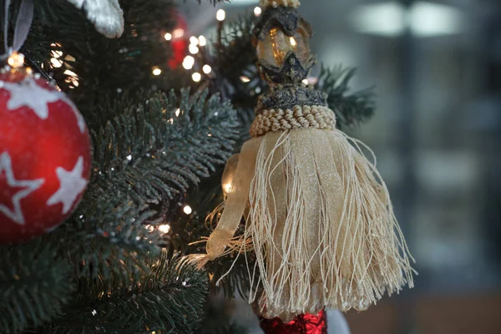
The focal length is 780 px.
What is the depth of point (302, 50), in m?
0.422
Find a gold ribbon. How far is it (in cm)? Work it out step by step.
Location: (235, 200)
Opposite edges: (213, 260), (256, 138)
Apparent size = √((256 - 213)² + (260 - 138)²) = 129 px
True size ≈ 6.6 cm
Distance from the camera = focal length × true size / apparent size = 780 × 6.6 / 129 = 39.9 cm
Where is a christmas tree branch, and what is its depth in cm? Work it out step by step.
Location: (164, 145)
Opposite edges: (96, 175), (235, 117)
Apparent size = √((235 - 96)² + (175 - 117)²) = 151 px
True size ≈ 6.9 cm
Distance from the camera = focal length × true size / apparent size = 780 × 6.9 / 151 = 35.6 cm
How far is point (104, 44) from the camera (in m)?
0.450
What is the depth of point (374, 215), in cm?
39.6
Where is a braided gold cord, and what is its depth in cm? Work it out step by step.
Location: (293, 119)
Opposite edges: (252, 123), (335, 115)
Apparent size = √((335 - 252)² + (123 - 115)²) = 83 px
True size ≈ 4.3 cm
Distance from the camera = focal length × true size / apparent size = 780 × 4.3 / 83 = 40.4 cm
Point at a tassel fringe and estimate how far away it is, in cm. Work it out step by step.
Location: (320, 225)
Opposite edges: (291, 130), (343, 311)
Apparent size = √((343 - 291)² + (311 - 130)²) = 188 px
True size ≈ 9.4 cm
Distance from the camera = focal length × true size / apparent size = 780 × 9.4 / 188 = 39.0 cm
